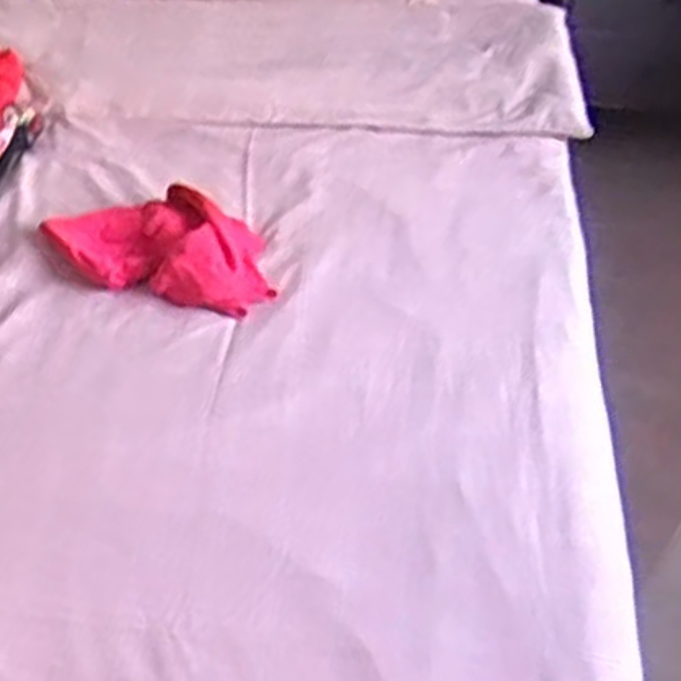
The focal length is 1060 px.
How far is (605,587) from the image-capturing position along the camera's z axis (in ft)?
3.617

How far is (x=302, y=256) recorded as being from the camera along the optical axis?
1.452 meters

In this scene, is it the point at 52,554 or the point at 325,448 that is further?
the point at 325,448

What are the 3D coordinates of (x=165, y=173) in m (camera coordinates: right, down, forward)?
(-0.269, -0.254, 1.631)

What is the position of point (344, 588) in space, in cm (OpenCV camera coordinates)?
(0.5, 26.1, 110.5)

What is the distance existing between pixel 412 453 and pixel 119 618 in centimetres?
38.9

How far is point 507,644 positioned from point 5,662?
50.1 centimetres

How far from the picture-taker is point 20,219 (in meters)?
1.545

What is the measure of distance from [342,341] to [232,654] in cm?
45.4

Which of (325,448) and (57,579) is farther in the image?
(325,448)

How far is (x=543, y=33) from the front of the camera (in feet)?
5.804

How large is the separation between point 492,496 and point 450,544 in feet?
0.265

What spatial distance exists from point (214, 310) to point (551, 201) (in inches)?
20.02

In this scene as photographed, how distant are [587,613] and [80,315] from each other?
72.1cm

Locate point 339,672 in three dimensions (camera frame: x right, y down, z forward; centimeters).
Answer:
(0.0, 32.8, 103.1)

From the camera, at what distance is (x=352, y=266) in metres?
1.438

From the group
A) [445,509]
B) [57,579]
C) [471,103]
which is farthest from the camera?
[471,103]

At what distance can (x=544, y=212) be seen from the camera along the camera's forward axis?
1.551 m

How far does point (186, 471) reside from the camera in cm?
120.3

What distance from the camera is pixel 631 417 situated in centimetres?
191.1

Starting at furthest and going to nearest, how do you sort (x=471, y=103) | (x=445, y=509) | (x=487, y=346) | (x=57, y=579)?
(x=471, y=103) → (x=487, y=346) → (x=445, y=509) → (x=57, y=579)

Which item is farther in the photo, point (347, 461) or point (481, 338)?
point (481, 338)

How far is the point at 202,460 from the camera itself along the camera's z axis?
1.217 metres
